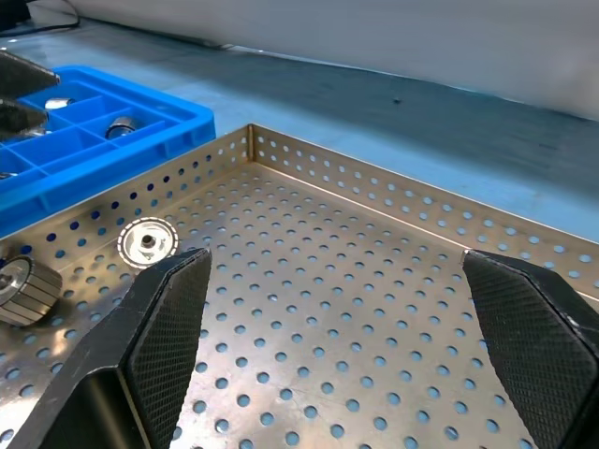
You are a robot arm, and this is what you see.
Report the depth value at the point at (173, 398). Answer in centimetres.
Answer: 7.2 cm
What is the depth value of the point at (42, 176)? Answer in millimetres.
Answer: 263 mm
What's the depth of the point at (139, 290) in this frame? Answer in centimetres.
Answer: 7.3 cm
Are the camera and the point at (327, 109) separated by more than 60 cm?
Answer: no
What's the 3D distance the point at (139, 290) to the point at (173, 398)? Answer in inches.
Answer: 0.9 in
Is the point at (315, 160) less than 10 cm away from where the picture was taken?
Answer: no
